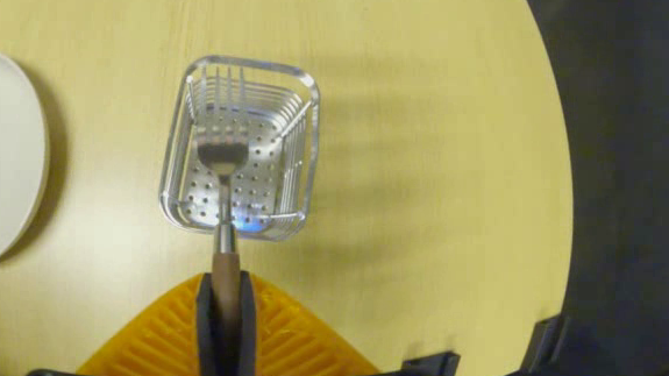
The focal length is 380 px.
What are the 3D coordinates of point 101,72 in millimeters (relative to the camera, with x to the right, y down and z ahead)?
(-195, -111, 266)

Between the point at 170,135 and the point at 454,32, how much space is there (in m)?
0.32

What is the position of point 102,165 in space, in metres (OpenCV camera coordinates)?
(-0.183, -0.016, 0.263)

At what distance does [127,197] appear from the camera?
10.56 inches

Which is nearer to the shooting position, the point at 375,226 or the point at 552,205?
the point at 375,226

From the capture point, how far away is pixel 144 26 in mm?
281

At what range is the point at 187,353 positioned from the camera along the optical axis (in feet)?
0.29

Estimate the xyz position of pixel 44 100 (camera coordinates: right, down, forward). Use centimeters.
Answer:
(-24.4, -8.1, 24.9)

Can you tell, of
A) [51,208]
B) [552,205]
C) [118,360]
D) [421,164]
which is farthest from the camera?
[552,205]

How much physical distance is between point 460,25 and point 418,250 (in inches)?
11.00

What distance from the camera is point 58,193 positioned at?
25.0cm

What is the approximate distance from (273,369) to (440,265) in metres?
0.28

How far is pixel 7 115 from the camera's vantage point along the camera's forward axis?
0.750ft

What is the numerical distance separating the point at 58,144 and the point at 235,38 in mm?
190

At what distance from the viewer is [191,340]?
95mm

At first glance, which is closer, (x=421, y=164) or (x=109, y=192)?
(x=109, y=192)

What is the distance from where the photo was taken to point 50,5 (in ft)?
0.82

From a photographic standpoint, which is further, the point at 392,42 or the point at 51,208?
the point at 392,42

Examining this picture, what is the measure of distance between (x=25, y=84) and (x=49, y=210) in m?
0.12

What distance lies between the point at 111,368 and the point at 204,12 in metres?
0.33

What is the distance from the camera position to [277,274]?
29.9 centimetres

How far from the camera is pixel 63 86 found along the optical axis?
25.5cm

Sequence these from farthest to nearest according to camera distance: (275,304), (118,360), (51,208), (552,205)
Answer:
(552,205) > (51,208) > (275,304) > (118,360)
